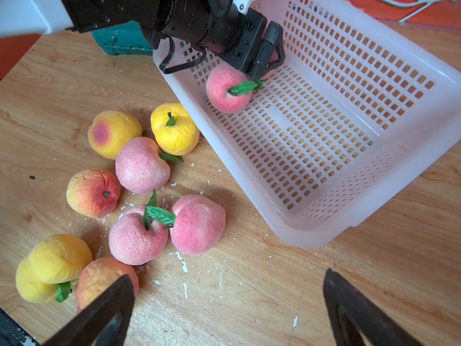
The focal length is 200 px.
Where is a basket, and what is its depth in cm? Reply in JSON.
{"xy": [457, 101], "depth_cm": 21.9}
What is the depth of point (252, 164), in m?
0.326
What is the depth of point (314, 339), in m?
0.239
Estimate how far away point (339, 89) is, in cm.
33.1
